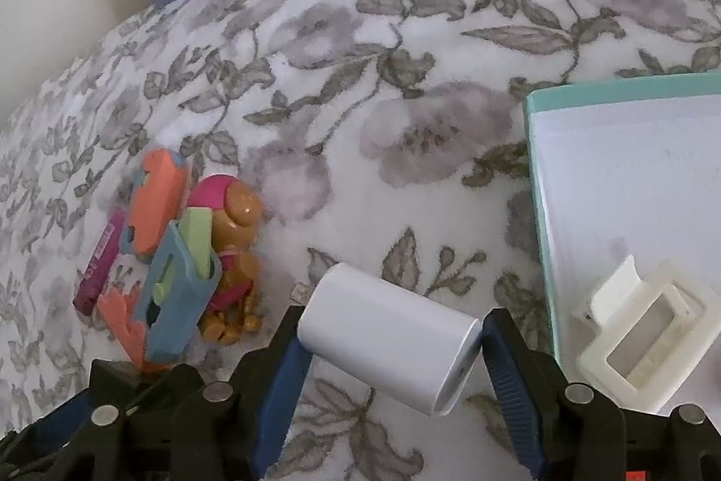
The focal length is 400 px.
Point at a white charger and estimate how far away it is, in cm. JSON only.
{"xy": [390, 347], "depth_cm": 9.1}
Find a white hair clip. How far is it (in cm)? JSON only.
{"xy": [650, 341], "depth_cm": 12.3}
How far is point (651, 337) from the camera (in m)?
0.12
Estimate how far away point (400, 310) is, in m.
0.10
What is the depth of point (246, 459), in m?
0.06
